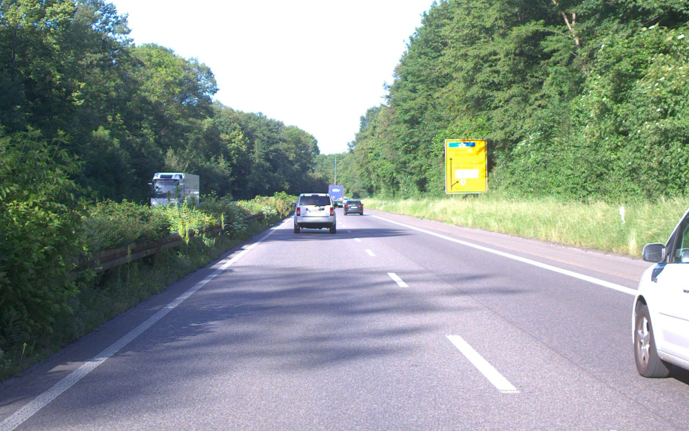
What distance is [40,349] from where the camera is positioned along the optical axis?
11.9 m

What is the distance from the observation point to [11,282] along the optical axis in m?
10.9

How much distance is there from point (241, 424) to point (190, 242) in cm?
1958

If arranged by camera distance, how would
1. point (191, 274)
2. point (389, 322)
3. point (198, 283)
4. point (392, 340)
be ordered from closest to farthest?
point (392, 340)
point (389, 322)
point (198, 283)
point (191, 274)

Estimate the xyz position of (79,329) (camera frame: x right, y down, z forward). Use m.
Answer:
(-2.79, 1.19, 13.43)

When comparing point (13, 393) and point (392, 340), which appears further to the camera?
point (392, 340)

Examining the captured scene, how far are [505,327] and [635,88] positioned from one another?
3476 centimetres

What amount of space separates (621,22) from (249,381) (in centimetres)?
4548

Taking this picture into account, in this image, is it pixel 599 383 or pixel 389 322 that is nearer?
pixel 599 383

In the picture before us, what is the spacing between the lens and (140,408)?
9222mm

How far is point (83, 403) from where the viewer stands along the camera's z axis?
30.9 feet

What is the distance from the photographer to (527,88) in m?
78.3

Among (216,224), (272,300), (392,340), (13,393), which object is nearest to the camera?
(13,393)

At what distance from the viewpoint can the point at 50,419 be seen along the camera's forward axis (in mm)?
8755

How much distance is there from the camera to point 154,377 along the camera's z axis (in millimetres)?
10878

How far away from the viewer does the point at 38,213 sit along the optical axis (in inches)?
481

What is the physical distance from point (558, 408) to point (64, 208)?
18.2ft

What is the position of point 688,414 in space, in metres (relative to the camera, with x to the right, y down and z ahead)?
(2.47, 1.42, 9.18)

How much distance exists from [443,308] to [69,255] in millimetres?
6297

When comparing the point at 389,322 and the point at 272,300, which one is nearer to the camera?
the point at 389,322

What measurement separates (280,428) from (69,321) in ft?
16.5

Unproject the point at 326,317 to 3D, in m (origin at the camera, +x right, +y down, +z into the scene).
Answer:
(-0.23, 1.29, 16.30)

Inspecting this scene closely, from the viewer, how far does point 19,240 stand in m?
11.8
